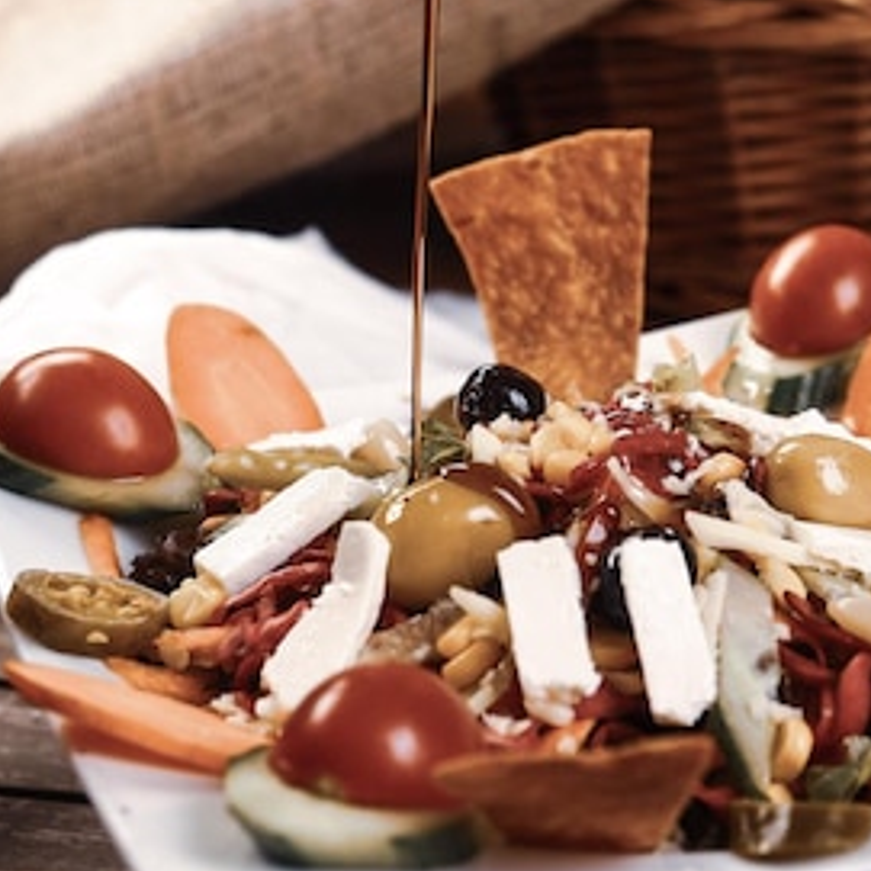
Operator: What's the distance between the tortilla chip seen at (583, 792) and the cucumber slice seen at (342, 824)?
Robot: 4 cm
